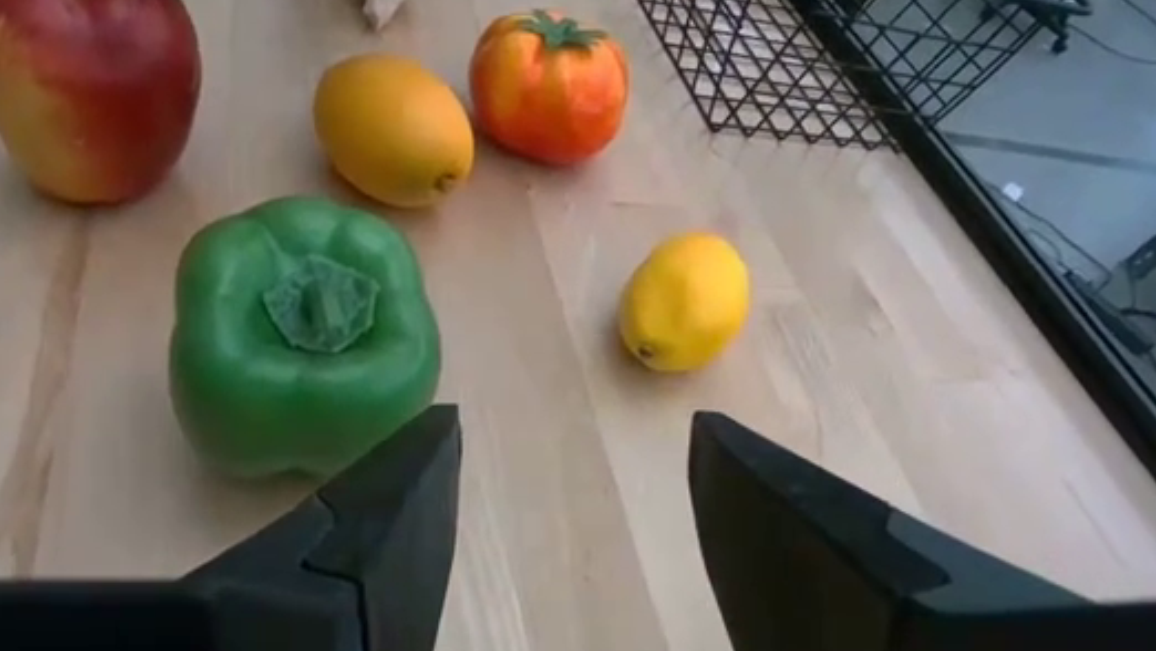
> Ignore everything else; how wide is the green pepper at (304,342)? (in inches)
2.7 inches
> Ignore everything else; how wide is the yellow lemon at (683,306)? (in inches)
2.5 inches
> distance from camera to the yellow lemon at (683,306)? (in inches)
11.1 inches
